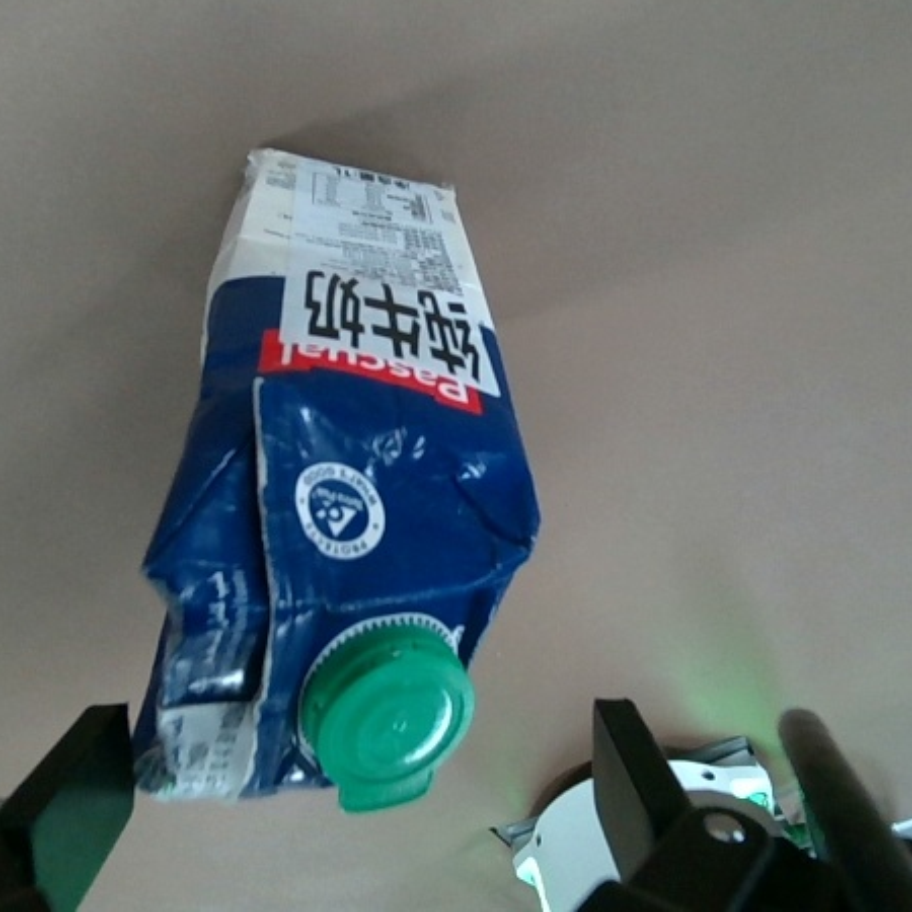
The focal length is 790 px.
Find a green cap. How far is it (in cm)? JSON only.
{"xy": [390, 700], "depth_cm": 13.6}
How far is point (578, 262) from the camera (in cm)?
31.2
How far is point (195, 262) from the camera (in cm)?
29.7
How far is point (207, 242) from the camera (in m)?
0.293
